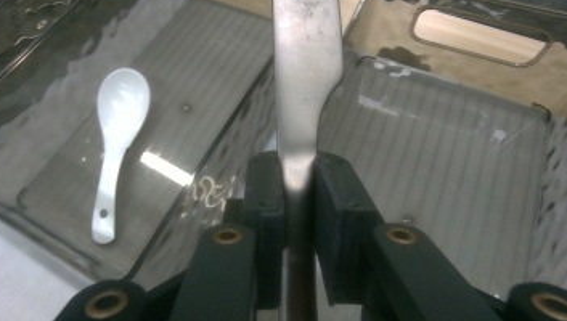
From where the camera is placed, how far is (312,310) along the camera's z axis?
8.7 centimetres

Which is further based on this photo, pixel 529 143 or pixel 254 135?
pixel 529 143

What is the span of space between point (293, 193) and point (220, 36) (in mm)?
260

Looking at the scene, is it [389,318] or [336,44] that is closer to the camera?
[389,318]

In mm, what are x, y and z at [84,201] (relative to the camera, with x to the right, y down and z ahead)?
(-147, 30, 248)

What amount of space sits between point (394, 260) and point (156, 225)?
0.681ft

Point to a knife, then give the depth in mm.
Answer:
[304, 60], 99 mm

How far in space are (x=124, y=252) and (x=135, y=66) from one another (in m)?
0.166

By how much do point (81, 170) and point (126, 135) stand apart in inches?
1.80

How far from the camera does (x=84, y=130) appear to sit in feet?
0.901

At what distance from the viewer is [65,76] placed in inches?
9.76

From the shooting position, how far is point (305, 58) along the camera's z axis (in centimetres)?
9.9

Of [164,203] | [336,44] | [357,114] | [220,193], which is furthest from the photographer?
[357,114]

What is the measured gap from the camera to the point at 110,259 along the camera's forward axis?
0.229 metres

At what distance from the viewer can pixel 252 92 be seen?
0.198 metres

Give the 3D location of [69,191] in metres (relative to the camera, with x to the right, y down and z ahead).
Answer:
(-0.160, 0.024, 0.252)

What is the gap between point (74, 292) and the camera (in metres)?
0.222

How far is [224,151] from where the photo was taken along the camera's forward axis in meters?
0.195
